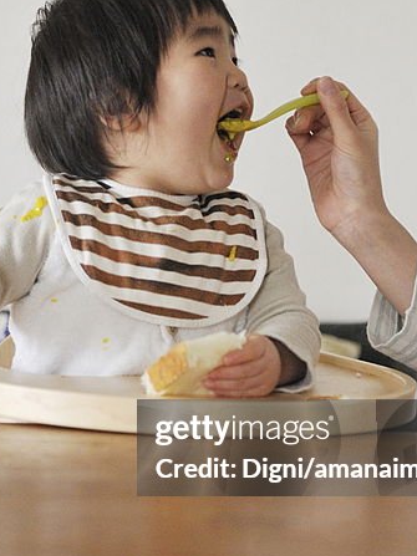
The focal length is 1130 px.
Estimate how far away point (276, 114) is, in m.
1.262
